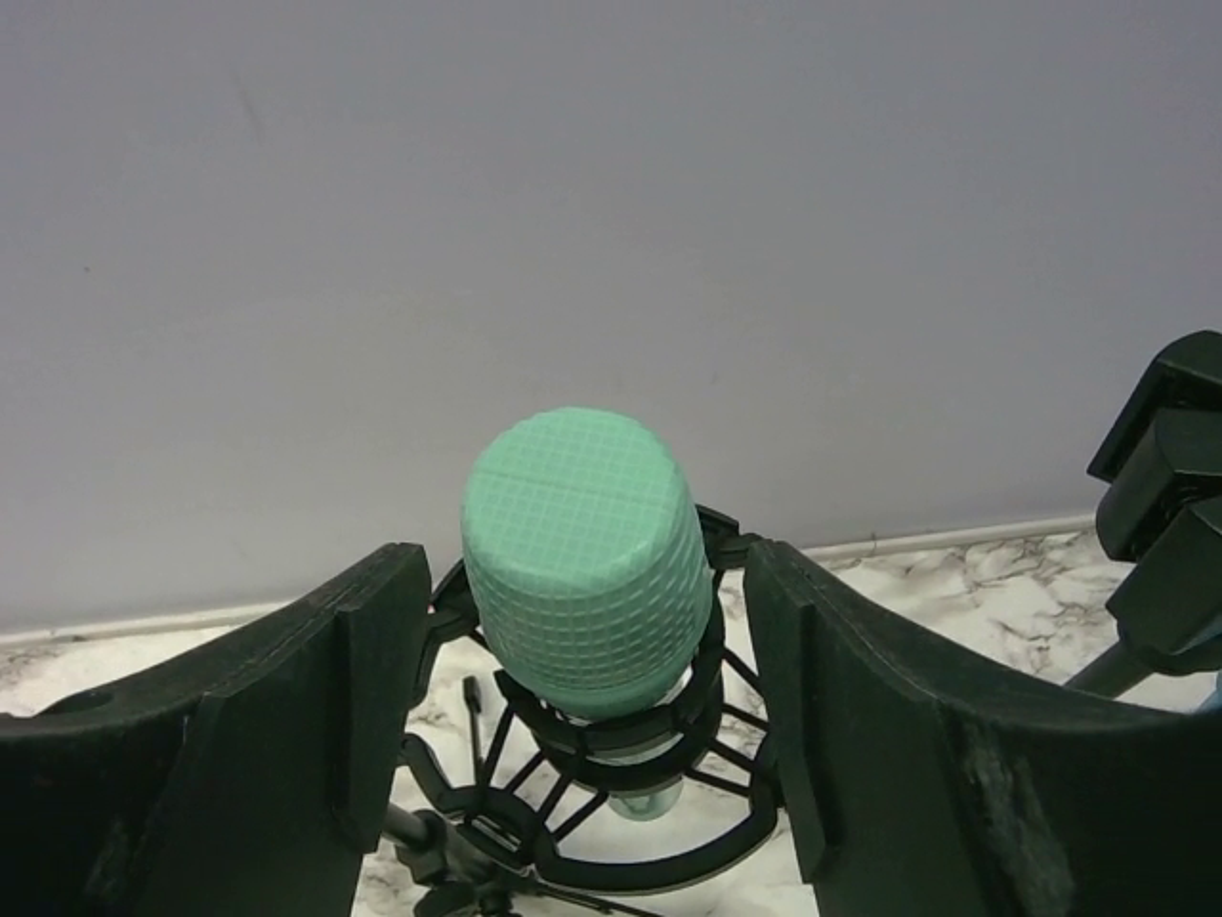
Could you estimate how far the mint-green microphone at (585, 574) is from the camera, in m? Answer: 0.110 m, roughly.
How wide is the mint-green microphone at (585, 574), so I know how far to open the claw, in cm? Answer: It's about 3.7 cm across.
